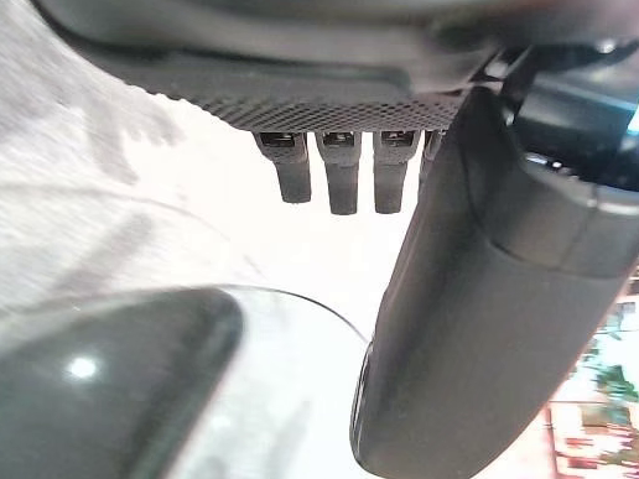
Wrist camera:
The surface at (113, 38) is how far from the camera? 56 mm
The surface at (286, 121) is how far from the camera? 96 mm
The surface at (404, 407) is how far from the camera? 74 mm
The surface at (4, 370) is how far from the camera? 175 mm
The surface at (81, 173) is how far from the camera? 226 mm
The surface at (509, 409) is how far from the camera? 66 mm
